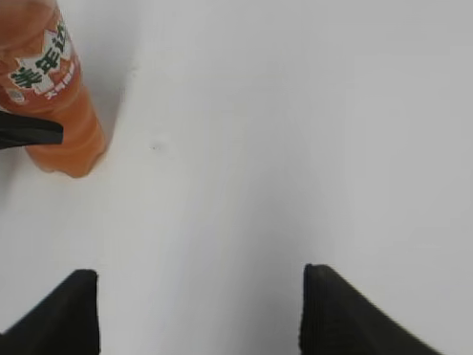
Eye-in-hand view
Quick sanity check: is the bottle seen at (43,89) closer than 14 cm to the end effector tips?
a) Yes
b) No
b
